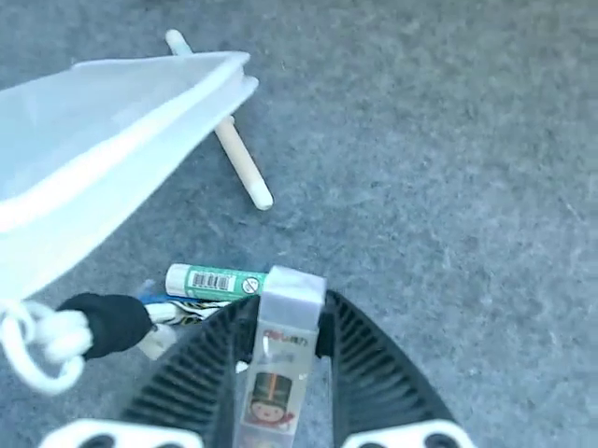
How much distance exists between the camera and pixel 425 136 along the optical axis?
0.258 m

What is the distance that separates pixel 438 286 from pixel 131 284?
190 millimetres

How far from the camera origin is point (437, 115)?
10.20 inches

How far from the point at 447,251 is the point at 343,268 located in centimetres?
6.1

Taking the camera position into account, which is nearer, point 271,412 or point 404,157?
point 271,412

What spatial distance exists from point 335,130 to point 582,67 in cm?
15.1

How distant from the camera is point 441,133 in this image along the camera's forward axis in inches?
10.12

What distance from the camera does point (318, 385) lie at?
9.58 inches

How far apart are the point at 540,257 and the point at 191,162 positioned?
219 mm

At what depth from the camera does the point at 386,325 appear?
243mm

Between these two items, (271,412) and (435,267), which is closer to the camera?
(271,412)

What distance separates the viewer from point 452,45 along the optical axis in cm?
26.5

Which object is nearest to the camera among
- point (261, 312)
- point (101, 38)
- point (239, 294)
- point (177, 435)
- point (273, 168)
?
point (177, 435)

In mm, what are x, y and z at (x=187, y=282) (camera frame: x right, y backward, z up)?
(-72, -247, -34)

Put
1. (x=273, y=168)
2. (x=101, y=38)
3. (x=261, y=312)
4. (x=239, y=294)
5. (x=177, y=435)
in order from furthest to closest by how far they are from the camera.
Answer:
(x=101, y=38)
(x=273, y=168)
(x=239, y=294)
(x=261, y=312)
(x=177, y=435)

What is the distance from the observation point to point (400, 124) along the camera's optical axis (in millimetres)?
262

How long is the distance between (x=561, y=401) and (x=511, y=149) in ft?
0.465

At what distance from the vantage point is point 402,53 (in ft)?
0.882

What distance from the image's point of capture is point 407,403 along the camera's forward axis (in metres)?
0.085

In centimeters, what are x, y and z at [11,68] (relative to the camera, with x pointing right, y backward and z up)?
(-22.1, -31.0, 11.5)

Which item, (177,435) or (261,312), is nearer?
(177,435)

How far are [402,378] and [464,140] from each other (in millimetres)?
197

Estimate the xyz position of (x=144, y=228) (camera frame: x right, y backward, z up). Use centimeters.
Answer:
(-10.8, -27.5, -0.2)
